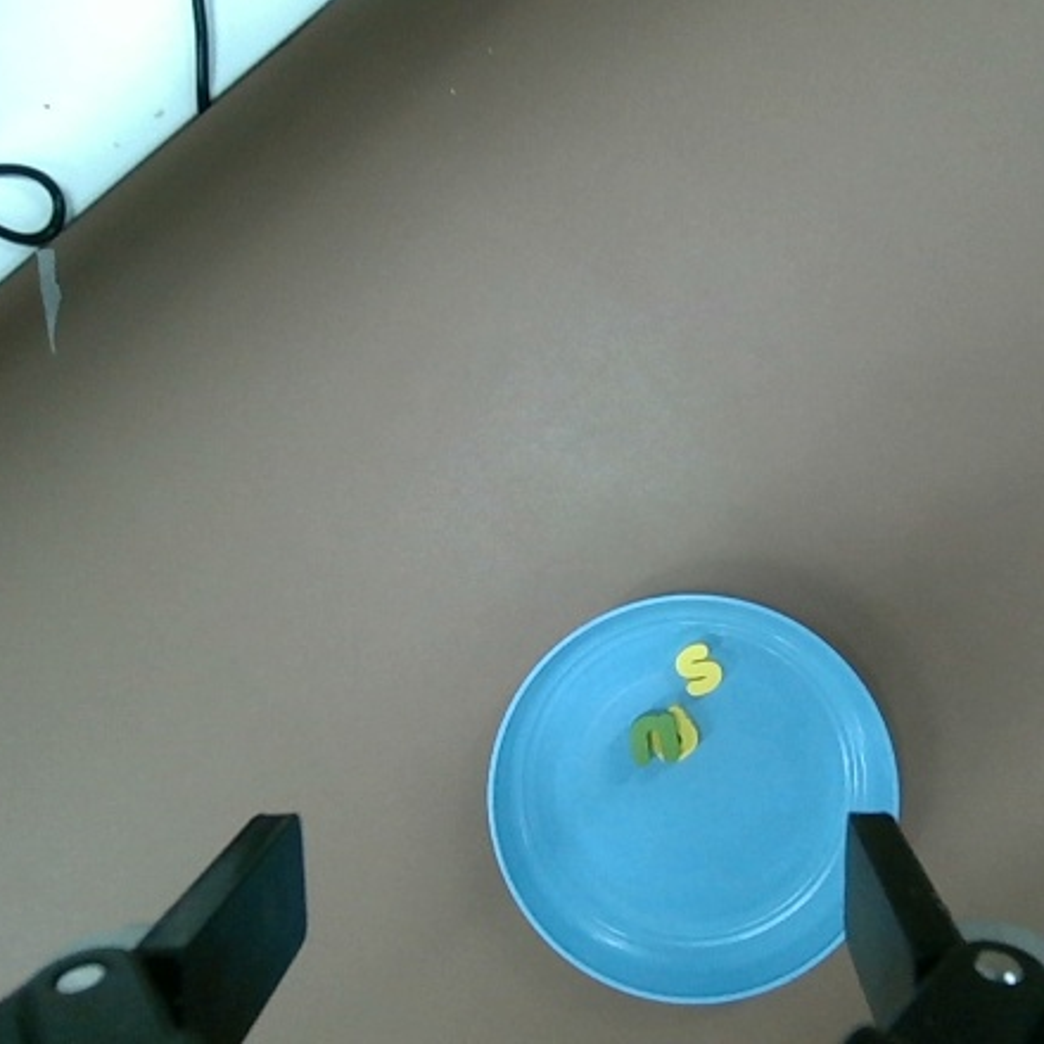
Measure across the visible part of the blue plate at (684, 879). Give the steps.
Physical span ≈ 19.6 cm
Opposite edges: (606, 981), (768, 611)
Apparent span = √((768 − 606)² + (981 − 611)²) = 404 px
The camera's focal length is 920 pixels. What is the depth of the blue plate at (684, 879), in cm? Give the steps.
Distance = focal length × physical span ÷ apparent span = 920 × 19.6 ÷ 404 = 44.6 cm
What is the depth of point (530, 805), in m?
0.451
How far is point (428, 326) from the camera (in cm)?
46.9
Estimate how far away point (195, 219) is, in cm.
47.4
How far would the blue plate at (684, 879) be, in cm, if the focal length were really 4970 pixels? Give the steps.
Distance = focal length × physical span ÷ apparent span = 4970 × 19.6 ÷ 404 = 241.1 cm
